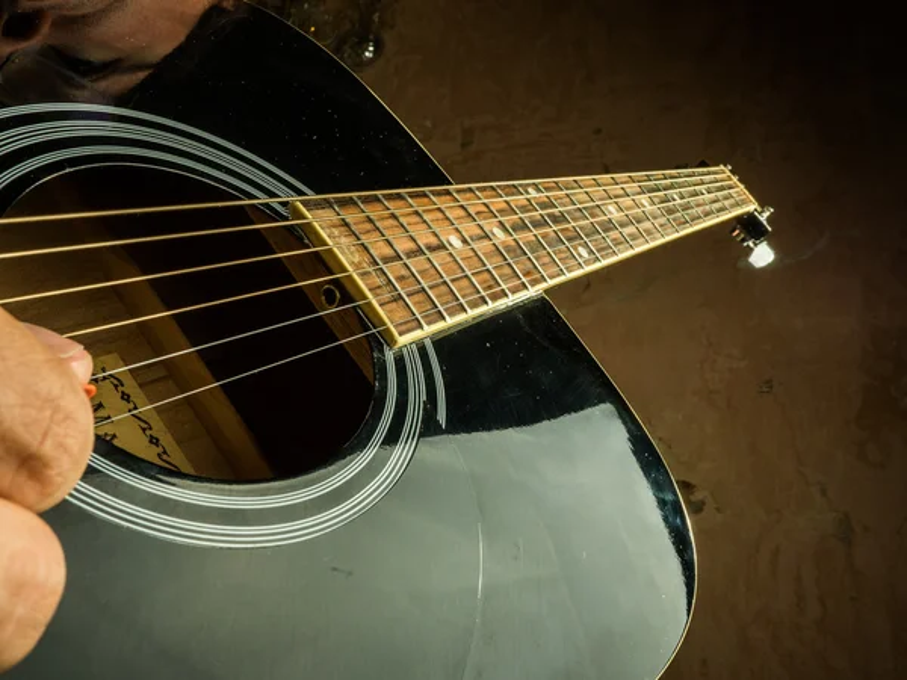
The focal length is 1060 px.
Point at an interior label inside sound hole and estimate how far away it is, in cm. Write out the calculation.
Location: (135, 425)
Opposite edges: (94, 364), (189, 473)
Size in the image = √((189 − 94)² + (473 − 364)²) = 145 px
True size ≈ 6.2 cm
Depth = focal length × true size / size in the image = 1060 × 6.2 / 145 = 45.3 cm
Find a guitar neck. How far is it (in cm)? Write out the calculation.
Location: (501, 239)
Opposite edges: (333, 266), (750, 198)
Size in the image = √((750 − 333)² + (266 − 198)²) = 423 px
True size ≈ 19.6 cm
Depth = focal length × true size / size in the image = 1060 × 19.6 / 423 = 49.1 cm
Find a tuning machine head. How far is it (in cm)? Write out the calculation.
Location: (755, 236)
Opposite edges: (752, 212), (761, 266)
Size in the image = √((761 − 752)² + (266 − 212)²) = 55 px
True size ≈ 3.8 cm
Depth = focal length × true size / size in the image = 1060 × 3.8 / 55 = 73.2 cm
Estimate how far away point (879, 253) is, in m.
0.914
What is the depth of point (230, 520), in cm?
36.1
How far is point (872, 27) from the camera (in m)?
0.954
